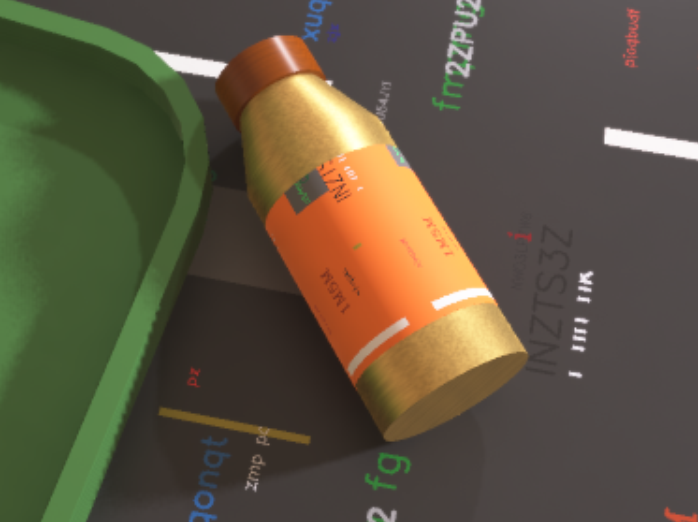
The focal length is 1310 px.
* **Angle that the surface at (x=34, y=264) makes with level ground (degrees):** 0
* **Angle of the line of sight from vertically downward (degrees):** 23
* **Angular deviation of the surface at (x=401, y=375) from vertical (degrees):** 51
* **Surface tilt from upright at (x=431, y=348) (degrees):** 78
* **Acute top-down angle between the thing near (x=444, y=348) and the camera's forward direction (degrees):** 33
